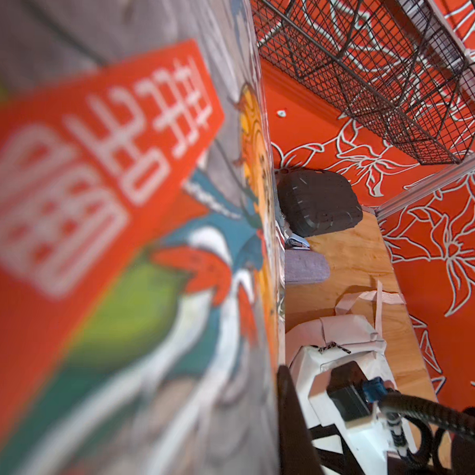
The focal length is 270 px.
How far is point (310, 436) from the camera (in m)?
0.07
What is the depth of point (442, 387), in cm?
76.0
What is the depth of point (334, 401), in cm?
21.5
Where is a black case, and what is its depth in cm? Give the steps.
Position in the image: (320, 206)
Edges: (313, 170), (325, 233)
Apparent span = √((325 - 313)² + (233 - 170)²) = 64 px
True span ≈ 14.7 cm
Distance from the camera = focal length × true span / apparent span = 270 × 14.7 / 64 = 62.0 cm
